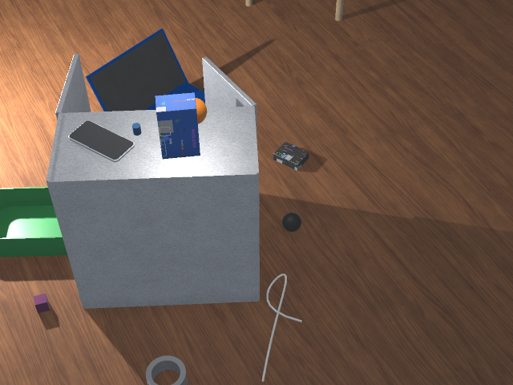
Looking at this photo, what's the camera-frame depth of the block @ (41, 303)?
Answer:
2.2 m
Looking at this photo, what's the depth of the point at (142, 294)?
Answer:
2.2 m
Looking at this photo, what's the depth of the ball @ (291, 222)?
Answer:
2.4 m
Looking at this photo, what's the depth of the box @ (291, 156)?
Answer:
2.7 m
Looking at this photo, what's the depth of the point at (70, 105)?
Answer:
2.2 m
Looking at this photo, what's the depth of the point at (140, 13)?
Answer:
3.3 m
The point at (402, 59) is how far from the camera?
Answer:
3.1 m
